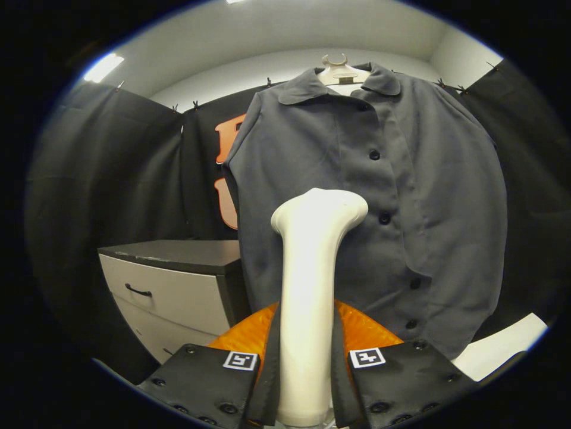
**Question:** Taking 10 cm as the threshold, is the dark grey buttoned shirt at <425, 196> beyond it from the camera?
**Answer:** Yes

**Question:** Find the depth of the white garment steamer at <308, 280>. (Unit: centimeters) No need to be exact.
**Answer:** 12 cm

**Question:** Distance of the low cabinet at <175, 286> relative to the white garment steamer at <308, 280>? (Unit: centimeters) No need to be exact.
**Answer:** 30 cm

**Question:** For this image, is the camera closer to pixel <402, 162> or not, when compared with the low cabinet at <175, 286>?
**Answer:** Yes

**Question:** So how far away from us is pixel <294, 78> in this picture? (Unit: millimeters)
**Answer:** 317 mm

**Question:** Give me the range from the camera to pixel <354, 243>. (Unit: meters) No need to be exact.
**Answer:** 0.23 m

